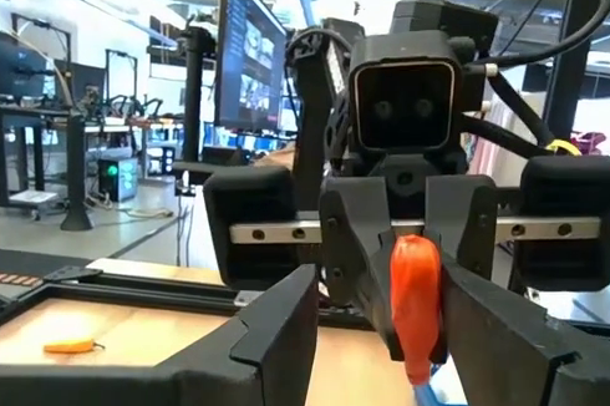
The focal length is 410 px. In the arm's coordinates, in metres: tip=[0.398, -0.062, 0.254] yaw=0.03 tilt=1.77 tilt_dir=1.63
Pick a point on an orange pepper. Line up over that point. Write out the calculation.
Orange pepper: at (416, 260)
Spot straight below the gripper: (380, 290)
Gap right in the image ~ 0.007 m
Gap up in the image ~ -0.008 m (measured in the arm's xy plane; from this camera angle, the point appears above the landing spot)
Image right, in the arm's axes = (cos(yaw), sin(yaw)) = (cos(0.03), sin(0.03)) = (1.000, 0.030)
Image up, in the arm's axes = (-sin(yaw), cos(yaw)) = (-0.030, 1.000)
Move = gap right * image right + gap up * image up = 0.007 * (1.000, 0.030) + (-0.008) * (-0.030, 1.000) = (0.007, -0.008) m
Goal = tip + move = (0.398, -0.062) + (0.007, -0.008) = (0.405, -0.070) m
Length of the move = sqrt(0.007**2 + (-0.008)**2) = 0.011 m
Lined up before the move (within 0.02 m)? 0.011 < 0.02, so yes
